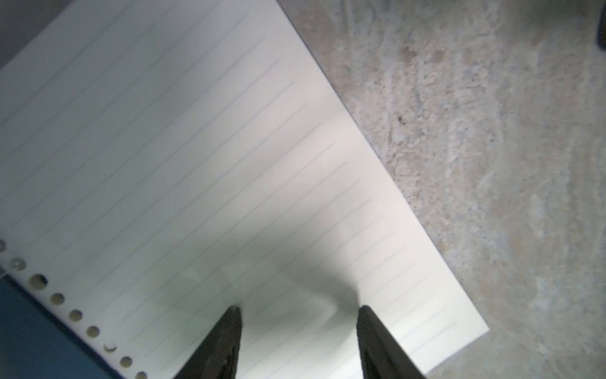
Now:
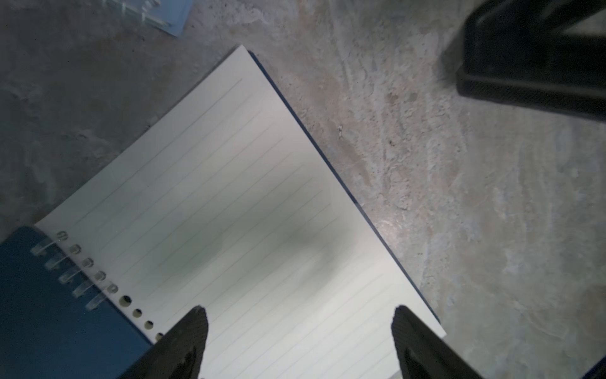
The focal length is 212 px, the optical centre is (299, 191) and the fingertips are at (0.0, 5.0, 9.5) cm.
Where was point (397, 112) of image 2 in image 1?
[413, 76]
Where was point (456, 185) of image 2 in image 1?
[483, 187]
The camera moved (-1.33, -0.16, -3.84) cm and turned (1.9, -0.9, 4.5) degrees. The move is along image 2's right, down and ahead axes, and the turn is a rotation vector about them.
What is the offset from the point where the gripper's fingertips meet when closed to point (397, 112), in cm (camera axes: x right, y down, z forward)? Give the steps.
Match in image 1: (413, 76)
Lens distortion: small
Without the rotation = (413, 76) rotated by (-1.9, 0.9, -4.5) degrees = (406, 75)
Parallax in y = 75 - 112 = -37 px
Pixels from centre = 75 - 191 = -116 px
Depth = (focal length * move down - pixels from centre * move ahead) / parallax = (212 * (-0.16) - (-116) * (-3.84)) / (-37) = (-33.92 - 445.44) / (-37) = -479.36 / (-37) = 13.0 cm
Right of the camera ≈ 5.9 cm
Down from the camera ≈ -4.5 cm
Offset = (right, down, depth) - fingertips = (5.9, -4.5, 13.0) - (0.0, 5.0, 9.5) = (5.9, -9.5, 3.5) cm
Between the fingers? no
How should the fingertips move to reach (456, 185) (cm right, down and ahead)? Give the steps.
Match in image 1: (483, 187)
Lens distortion: small
Without the rotation = (483, 187) rotated by (-1.9, 0.9, -4.5) degrees = (488, 179)
Parallax in x = 488 - 456 = 32 px
Pixels from centre = 488 - 299 = 189 px
Depth = (focal length * move right - pixels from centre * move ahead) / parallax = (212 * (-1.33) - 189 * (-3.84)) / 32 = (-281.96 - (-725.76)) / 32 = 443.8 / 32 = 13.9 cm
Right of the camera = (x - centre x) * depth / focal length = (456 - 299) * 13.9 / 212 = 10.3 cm
Down from the camera = (y - centre y) * depth / focal length = (185 - 191) * 13.9 / 212 = -0.4 cm
Offset = (right, down, depth) - fingertips = (10.3, -0.4, 13.9) - (0.0, 5.0, 9.5) = (10.3, -5.4, 4.4) cm
Between the fingers? no
